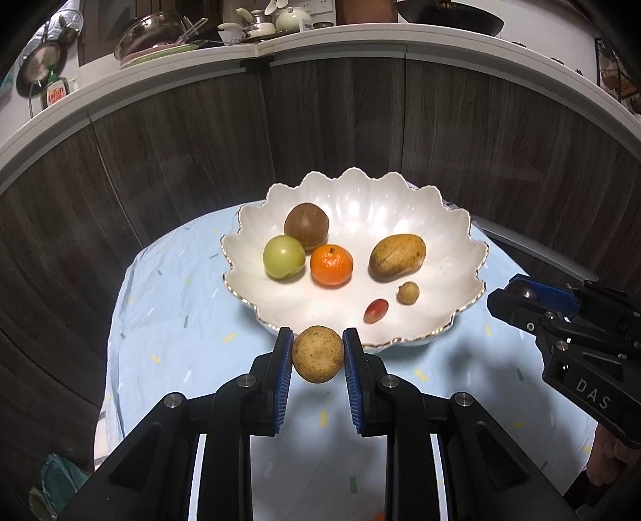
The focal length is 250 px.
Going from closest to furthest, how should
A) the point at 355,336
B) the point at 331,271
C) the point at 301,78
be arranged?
the point at 355,336 < the point at 331,271 < the point at 301,78

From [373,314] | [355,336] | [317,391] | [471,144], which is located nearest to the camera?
[355,336]

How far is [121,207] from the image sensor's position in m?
0.358

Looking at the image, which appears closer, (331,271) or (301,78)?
(331,271)

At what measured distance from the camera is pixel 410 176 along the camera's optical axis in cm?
48.1

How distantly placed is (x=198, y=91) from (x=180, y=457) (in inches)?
23.54

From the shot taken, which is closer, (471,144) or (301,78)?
(471,144)

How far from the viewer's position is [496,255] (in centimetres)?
28.6

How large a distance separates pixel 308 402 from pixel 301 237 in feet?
0.592

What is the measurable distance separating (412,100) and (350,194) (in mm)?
258

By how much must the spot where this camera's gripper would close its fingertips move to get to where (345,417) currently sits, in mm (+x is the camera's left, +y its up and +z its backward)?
(-23, -84, -48)

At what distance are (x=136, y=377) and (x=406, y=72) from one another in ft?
2.055

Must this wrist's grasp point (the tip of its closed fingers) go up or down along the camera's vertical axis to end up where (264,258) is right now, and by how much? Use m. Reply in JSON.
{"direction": "up", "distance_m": 0.050}

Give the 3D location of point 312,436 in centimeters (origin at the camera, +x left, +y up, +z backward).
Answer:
(0.4, -13.2, -16.7)

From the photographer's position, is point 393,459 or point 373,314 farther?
point 373,314

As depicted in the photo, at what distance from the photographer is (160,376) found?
201 mm

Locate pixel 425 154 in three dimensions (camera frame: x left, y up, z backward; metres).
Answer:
(-0.221, 0.242, -0.430)

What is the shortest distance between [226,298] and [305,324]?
0.107m

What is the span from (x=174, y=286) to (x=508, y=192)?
23.78 inches

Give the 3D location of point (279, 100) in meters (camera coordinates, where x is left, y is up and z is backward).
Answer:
(0.098, 0.442, -0.514)

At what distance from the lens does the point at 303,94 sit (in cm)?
47.3

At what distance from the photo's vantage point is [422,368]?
201 mm

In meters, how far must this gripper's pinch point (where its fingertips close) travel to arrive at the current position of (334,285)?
0.143

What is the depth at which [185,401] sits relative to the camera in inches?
2.58

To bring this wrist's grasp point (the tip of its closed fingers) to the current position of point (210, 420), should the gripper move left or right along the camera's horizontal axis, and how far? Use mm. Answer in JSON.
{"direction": "left", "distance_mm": 31}

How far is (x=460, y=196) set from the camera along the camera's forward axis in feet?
1.447

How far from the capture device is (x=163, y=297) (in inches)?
10.86
